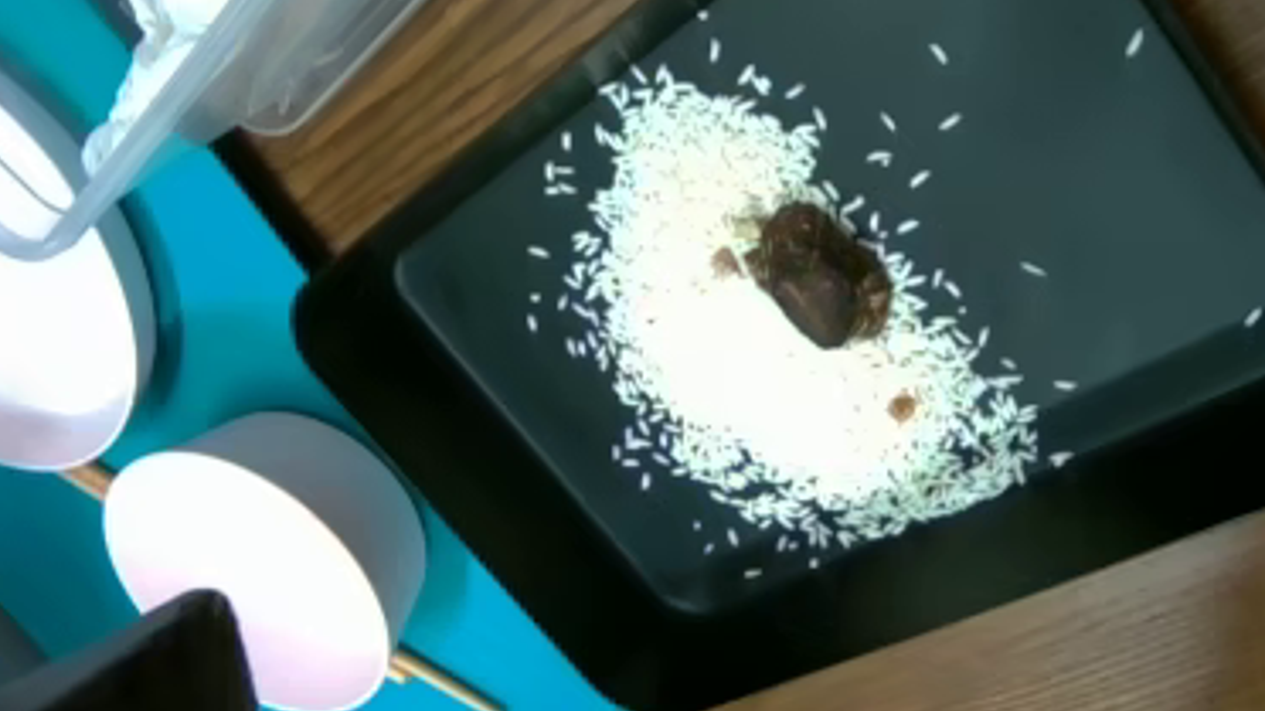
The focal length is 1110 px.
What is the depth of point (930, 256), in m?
0.306
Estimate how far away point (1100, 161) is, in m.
0.280
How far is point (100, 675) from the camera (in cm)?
7.6
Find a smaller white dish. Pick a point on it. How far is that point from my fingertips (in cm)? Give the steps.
Where the fingertips would meet: pixel (766, 656), depth: about 9.5 cm
Smaller white dish: pixel (260, 515), depth: about 37.5 cm
Ahead = object depth - fingertip depth = 37.5 - 9.5 = 28.0 cm
Right of the fingertips: about -17.3 cm
Down from the fingertips: about 5.5 cm
Total distance = sqrt(ahead^2 + right^2 + down^2) = sqrt(28.0^2 + (-17.3)^2 + 5.5^2) = 33.4 cm
